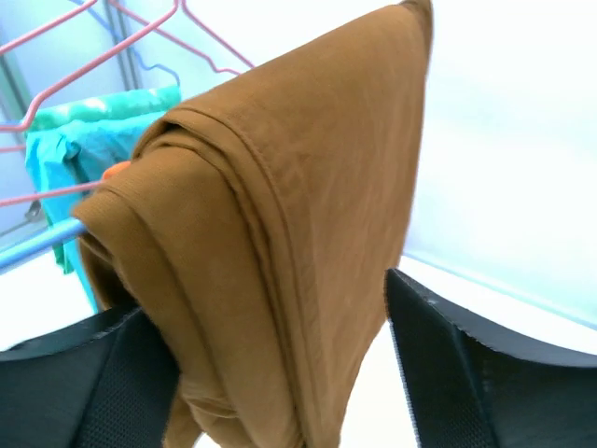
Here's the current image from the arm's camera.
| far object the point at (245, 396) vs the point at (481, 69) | the point at (481, 69) |
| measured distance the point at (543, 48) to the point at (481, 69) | 7.0 cm |
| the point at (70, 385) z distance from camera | 6.3 cm |
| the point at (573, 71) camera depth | 43.8 cm |
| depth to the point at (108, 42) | 76.5 cm |
